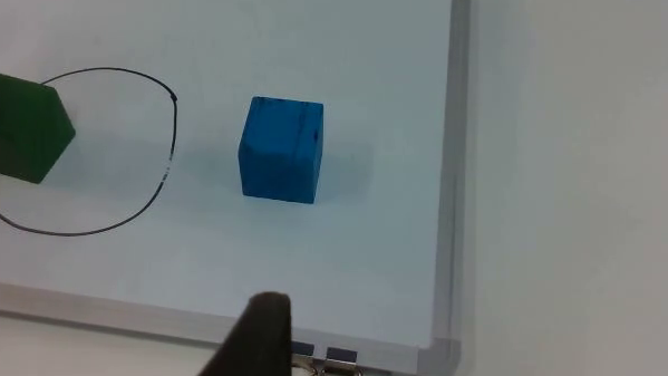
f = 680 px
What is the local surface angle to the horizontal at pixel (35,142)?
86 deg
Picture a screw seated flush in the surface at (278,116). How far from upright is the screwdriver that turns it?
1 deg
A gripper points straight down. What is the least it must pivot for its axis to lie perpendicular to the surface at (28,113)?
2 deg
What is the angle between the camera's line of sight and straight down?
37 deg
